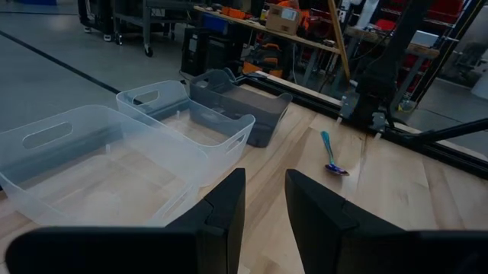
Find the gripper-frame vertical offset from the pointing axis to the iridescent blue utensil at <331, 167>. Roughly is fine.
down: 15cm
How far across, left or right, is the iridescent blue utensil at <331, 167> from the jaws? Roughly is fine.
right: 15cm
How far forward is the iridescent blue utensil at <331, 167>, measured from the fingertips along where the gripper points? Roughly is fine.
32cm
